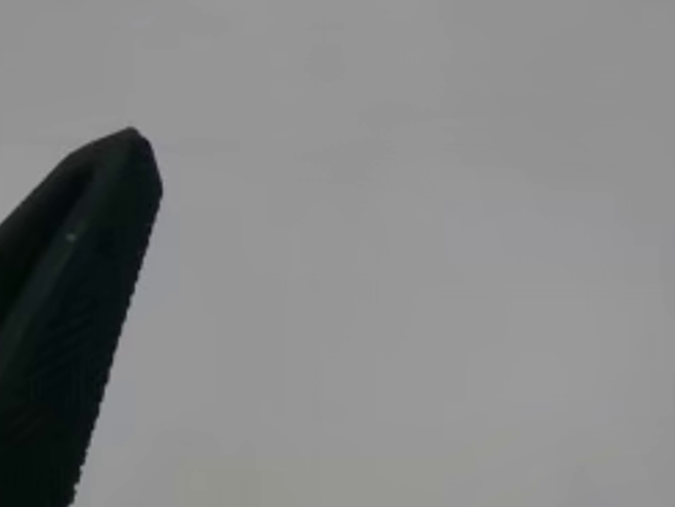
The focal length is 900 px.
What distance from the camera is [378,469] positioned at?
0.814 feet

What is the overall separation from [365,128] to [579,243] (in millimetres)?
95

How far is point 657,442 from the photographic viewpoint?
0.253 metres

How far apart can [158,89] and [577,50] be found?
17.9 centimetres

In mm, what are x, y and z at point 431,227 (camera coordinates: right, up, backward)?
(33, 9, -310)

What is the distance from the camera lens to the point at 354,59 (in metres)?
0.374

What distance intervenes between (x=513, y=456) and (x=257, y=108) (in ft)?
0.564

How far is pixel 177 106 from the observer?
352 mm

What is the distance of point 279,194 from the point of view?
0.320 m

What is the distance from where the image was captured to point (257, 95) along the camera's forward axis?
1.171ft

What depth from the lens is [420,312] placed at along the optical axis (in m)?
0.284

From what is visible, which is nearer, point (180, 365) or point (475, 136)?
point (180, 365)

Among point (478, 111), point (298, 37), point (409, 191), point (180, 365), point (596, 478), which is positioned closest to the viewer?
point (596, 478)

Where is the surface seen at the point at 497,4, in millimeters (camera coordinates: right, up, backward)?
(75, 116, -407)

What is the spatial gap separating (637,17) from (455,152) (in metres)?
0.136

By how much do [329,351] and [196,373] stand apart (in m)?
0.039

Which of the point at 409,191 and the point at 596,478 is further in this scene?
the point at 409,191

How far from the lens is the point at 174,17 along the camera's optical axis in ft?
1.285

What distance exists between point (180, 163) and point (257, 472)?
0.128m

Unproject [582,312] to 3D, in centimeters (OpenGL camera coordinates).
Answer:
(8.0, -1.9, -28.4)

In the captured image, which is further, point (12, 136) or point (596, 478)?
point (12, 136)

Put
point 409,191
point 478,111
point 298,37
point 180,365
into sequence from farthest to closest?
point 298,37 > point 478,111 > point 409,191 > point 180,365

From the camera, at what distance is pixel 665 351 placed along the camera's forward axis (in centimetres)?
27.4
